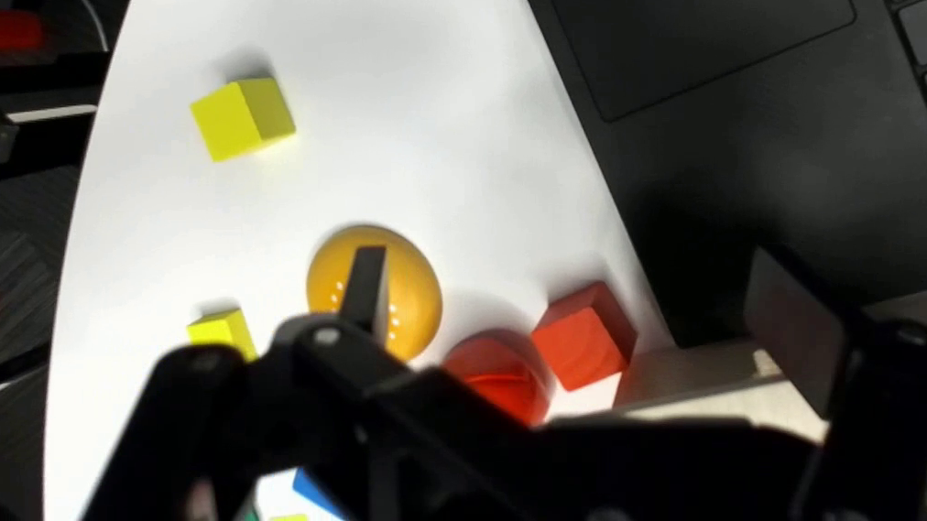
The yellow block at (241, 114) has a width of 0.039 m.
